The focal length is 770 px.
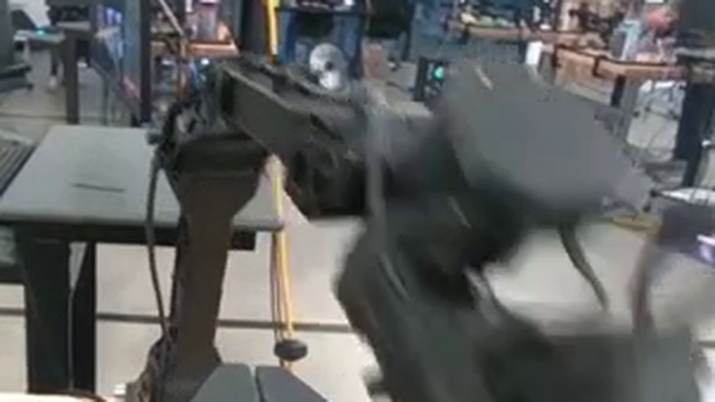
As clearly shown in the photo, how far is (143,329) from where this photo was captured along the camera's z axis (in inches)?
111.07

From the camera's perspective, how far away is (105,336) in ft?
8.90

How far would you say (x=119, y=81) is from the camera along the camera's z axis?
1354mm

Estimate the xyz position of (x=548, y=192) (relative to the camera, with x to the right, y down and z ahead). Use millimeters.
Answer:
(64, -2, 286)

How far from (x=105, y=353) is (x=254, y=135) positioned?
233.2 cm

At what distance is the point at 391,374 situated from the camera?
0.33 m

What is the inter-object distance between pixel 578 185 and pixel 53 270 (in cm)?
105.4

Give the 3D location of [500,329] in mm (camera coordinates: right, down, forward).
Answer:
(55, 52, 323)

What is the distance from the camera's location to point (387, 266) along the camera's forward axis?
1.120 ft

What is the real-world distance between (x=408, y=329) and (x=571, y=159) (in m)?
0.09

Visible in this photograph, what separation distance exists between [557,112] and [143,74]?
99.5 cm

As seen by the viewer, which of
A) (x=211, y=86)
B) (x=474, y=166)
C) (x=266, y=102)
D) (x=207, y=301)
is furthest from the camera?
(x=207, y=301)

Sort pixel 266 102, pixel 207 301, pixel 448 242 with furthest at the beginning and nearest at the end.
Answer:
1. pixel 207 301
2. pixel 266 102
3. pixel 448 242

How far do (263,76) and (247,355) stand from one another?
95.54 inches

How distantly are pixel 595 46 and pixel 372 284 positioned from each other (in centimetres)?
596.8

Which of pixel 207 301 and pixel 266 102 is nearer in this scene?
pixel 266 102

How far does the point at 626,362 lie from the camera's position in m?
0.29

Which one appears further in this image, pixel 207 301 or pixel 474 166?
pixel 207 301

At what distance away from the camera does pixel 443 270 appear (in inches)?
12.84

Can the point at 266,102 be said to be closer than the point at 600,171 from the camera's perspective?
No

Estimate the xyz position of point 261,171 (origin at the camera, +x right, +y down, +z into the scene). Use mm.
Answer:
(-78, -24, 616)

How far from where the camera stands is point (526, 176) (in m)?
0.29

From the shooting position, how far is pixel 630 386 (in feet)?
0.94
